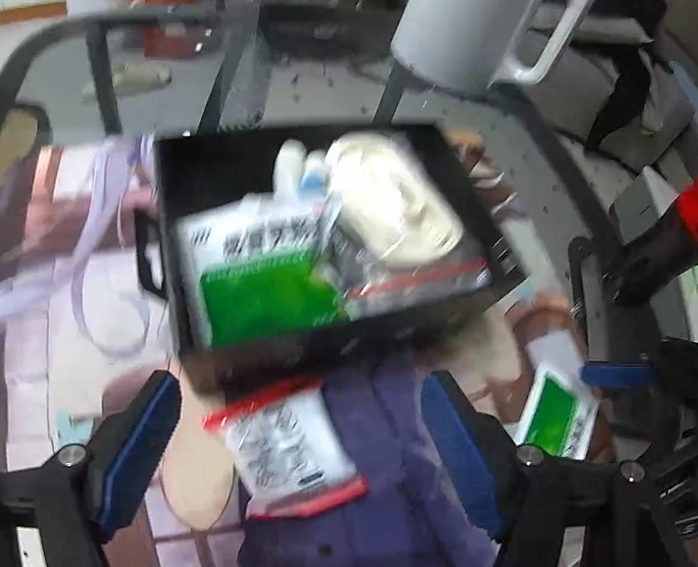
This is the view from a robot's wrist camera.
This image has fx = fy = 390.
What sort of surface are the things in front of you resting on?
They are on a glass-topped table with a colourful printed covering on it.
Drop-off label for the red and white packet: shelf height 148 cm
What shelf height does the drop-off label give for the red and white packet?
The label gives a shelf height of 148 cm.
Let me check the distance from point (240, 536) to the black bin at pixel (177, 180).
188 mm
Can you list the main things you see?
I see a black container holding packets and a coiled white item, a red and white packet, a green and white packet, a pale ribbon and part of a white mug.
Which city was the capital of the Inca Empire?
Cusco was the capital of the Inca Empire.
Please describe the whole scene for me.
A black open container sits on a table and holds a green and white packet, a coiled white item and a few other things. More packets lie outside it, and a white mug is partly visible at the top. My gripper's dark fingers with blue pads show along the bottom, and the picture is somewhat blurry.
